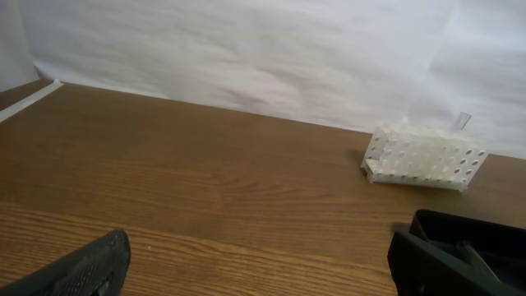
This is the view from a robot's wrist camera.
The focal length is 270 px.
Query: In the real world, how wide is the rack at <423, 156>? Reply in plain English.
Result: Maybe 4 inches.
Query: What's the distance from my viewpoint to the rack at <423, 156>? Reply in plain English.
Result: 17 inches.
